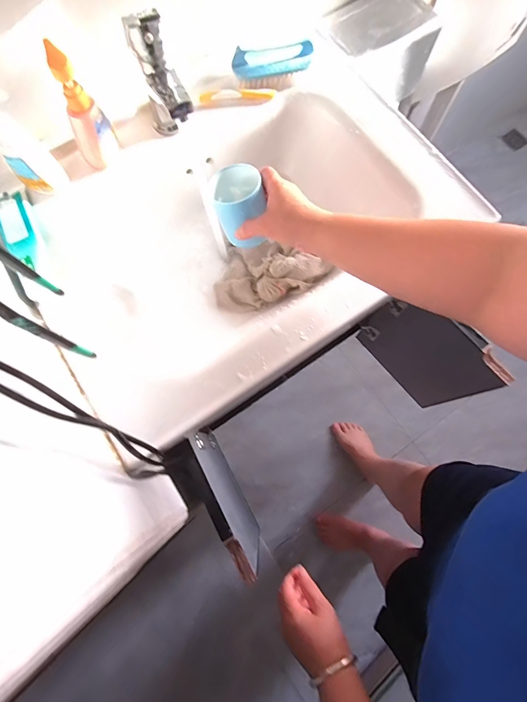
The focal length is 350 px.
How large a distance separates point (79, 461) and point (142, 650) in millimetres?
1033

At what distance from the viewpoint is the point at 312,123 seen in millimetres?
585

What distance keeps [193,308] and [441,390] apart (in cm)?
57.4

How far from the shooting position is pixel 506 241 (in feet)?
0.960

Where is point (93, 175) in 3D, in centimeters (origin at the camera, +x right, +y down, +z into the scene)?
(-24.5, -25.2, 51.5)

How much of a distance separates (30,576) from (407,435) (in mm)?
1173

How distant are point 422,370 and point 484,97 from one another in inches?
56.03

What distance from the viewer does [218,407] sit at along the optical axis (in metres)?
0.436

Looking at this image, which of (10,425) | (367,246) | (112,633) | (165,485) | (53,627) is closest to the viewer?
(53,627)

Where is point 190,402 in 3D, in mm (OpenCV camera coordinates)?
(-91, 64, 438)

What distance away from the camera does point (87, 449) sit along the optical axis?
36.6 cm

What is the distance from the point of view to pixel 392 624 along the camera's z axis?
0.456 metres

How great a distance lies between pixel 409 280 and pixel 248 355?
0.678 feet

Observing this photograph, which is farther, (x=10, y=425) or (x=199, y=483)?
(x=199, y=483)

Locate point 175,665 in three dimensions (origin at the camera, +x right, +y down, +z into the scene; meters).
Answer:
(-0.258, 0.929, 1.020)

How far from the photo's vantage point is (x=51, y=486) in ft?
0.880

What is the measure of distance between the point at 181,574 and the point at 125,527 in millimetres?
871

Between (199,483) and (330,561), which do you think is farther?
(330,561)

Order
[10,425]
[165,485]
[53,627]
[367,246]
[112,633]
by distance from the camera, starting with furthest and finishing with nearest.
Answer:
[112,633]
[165,485]
[367,246]
[10,425]
[53,627]

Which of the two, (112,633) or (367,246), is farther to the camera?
(112,633)

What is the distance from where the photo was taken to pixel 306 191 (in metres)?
0.655

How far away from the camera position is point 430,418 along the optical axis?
1177mm

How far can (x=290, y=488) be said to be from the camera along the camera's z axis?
3.712 ft
